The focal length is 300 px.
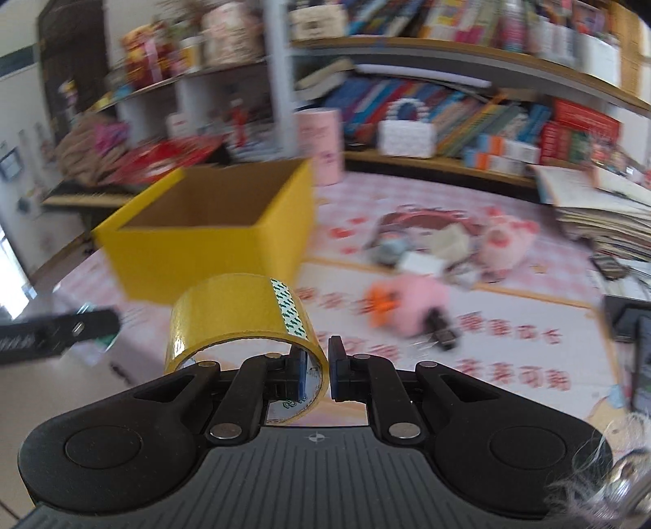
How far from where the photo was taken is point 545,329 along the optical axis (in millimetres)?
282

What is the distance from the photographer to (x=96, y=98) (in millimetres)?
1236

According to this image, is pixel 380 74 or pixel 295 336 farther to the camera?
pixel 380 74

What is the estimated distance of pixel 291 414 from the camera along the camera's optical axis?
127mm

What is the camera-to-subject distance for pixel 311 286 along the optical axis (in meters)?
0.38

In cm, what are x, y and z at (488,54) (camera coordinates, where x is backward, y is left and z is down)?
(-44.6, -37.2, -46.2)

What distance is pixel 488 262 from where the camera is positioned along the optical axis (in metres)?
0.35

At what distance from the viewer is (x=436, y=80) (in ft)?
1.87

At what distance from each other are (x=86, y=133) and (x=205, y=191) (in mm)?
998

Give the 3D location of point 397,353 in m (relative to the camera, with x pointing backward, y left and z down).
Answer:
(-0.288, -0.083, 0.082)

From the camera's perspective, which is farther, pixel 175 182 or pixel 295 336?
pixel 175 182

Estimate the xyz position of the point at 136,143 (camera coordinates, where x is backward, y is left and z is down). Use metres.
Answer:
(-1.042, 0.754, -0.537)

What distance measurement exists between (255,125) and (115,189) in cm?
48.7

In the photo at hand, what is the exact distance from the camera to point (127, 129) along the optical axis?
98.4 centimetres

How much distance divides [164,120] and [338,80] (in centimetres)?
93.8

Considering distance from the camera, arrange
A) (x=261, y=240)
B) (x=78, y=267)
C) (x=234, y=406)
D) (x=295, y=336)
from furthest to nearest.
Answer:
(x=78, y=267)
(x=261, y=240)
(x=295, y=336)
(x=234, y=406)

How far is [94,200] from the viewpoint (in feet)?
2.45

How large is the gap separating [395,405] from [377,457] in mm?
19

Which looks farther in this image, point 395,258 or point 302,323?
point 395,258

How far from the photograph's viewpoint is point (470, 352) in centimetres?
27.7

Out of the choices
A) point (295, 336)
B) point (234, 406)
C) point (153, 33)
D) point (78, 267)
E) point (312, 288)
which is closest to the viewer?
point (234, 406)

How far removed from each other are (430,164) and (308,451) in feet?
2.29

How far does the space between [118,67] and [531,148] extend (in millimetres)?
1790
